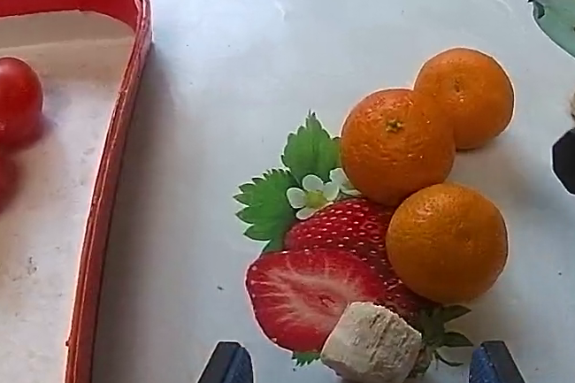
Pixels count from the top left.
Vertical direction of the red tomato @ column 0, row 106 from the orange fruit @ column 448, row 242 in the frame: up
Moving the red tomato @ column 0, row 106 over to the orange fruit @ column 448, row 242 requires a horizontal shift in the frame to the right.
